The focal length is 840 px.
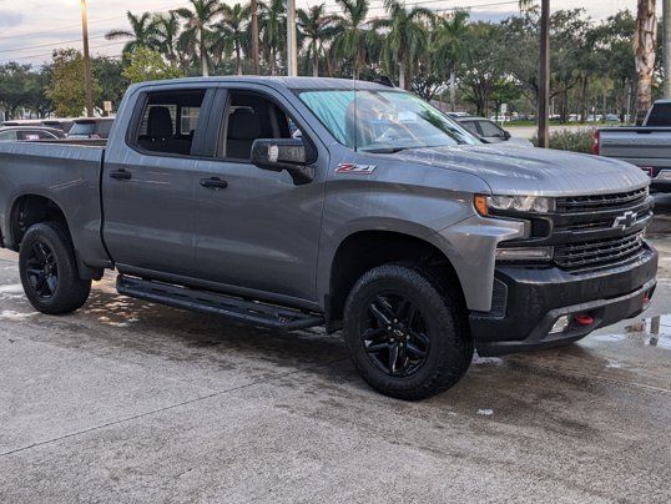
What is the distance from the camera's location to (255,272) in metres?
5.61

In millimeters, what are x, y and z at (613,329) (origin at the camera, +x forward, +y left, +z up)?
(6714, -2193, -616)

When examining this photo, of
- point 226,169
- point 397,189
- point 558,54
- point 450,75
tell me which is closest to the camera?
point 397,189

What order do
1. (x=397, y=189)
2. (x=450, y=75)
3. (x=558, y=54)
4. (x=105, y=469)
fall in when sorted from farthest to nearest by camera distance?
(x=450, y=75)
(x=558, y=54)
(x=397, y=189)
(x=105, y=469)

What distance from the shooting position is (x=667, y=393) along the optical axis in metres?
5.15

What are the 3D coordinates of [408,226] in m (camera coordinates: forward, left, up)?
(4.76, -0.41, 0.14)

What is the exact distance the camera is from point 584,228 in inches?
186

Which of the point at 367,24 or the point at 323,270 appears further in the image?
the point at 367,24

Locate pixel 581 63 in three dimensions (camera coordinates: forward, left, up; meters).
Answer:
(62.24, -18.08, 13.88)

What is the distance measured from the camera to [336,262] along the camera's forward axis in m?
5.20

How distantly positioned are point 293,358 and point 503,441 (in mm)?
1989

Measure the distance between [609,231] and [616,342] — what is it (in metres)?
1.81

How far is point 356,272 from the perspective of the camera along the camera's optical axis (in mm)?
5317

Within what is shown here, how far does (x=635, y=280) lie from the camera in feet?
16.4

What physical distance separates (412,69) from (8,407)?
66.2 metres

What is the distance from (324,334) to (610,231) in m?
2.59

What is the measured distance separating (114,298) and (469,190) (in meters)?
4.62

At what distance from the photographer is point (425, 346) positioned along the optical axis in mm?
4826

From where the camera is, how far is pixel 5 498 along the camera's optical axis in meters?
3.73

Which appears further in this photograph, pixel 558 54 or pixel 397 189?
pixel 558 54

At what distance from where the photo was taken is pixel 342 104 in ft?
18.7

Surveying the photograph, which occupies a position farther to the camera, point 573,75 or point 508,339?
point 573,75

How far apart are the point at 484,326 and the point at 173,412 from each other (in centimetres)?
183
